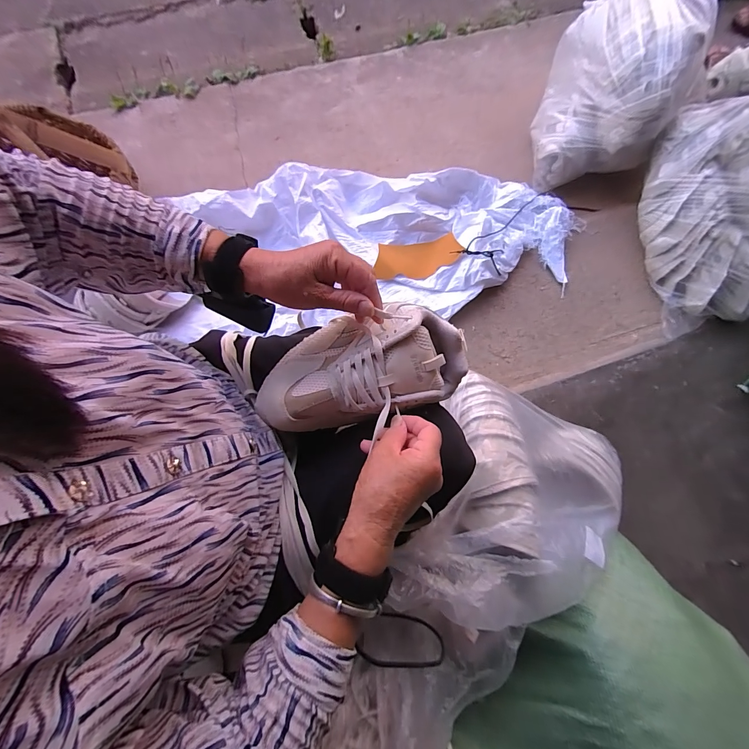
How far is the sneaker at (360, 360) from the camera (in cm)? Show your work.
Opposite edges: (255, 398), (465, 340)
True size across the line of sight ≈ 24.3 cm
Size in the image = √((465 − 255)² + (398 − 340)²) = 218 px
Focal length ≈ 340 px
Depth = focal length × true size / size in the image = 340 × 24.3 / 218 = 37.9 cm
